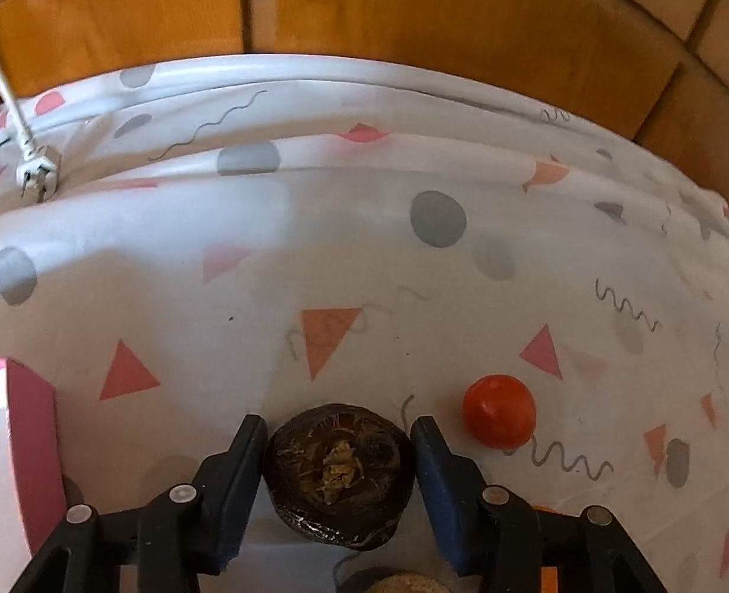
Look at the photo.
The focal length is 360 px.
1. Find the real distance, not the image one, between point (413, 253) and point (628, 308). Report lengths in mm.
148 mm
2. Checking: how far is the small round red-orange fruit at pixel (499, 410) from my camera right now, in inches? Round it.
5 in
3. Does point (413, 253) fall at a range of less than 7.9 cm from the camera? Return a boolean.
False
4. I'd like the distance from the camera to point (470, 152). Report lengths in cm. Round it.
18 cm
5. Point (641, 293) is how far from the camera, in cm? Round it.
19 cm
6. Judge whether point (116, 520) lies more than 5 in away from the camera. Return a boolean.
False
